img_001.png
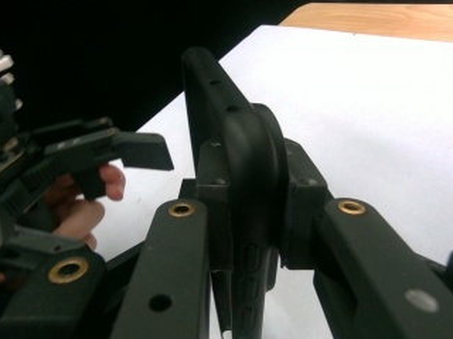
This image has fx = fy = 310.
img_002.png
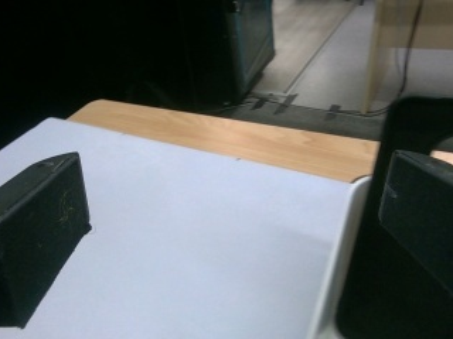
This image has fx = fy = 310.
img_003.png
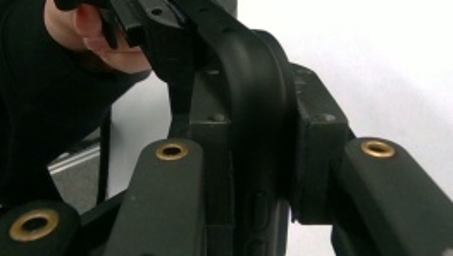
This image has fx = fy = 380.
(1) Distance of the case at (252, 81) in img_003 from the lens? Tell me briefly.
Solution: Roughly 76 millimetres.
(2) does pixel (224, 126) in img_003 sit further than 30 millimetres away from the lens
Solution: Yep.
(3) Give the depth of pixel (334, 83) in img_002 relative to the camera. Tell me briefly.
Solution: About 1719 millimetres from the camera.
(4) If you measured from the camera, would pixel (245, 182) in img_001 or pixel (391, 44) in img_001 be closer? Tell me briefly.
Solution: pixel (245, 182) in img_001
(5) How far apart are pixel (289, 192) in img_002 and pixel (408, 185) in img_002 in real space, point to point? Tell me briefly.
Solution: ~245 millimetres
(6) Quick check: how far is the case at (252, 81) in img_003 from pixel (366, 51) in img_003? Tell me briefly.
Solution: Looks like 295 millimetres.
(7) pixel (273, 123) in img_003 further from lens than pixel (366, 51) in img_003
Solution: Nope.
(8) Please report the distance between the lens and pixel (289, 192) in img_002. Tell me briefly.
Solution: Depth: 326 millimetres.
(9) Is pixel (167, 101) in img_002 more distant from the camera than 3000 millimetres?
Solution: Nope.
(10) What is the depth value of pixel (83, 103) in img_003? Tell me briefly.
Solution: It's 258 millimetres away.
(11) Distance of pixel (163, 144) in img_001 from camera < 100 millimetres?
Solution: Nope.
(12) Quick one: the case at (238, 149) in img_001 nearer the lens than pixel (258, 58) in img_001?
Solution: Yep.
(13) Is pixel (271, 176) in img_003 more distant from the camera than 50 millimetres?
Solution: Yep.
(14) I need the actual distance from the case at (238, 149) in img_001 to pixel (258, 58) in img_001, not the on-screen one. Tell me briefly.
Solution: My estimate is 453 millimetres.
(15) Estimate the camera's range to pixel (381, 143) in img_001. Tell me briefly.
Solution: Around 290 millimetres.
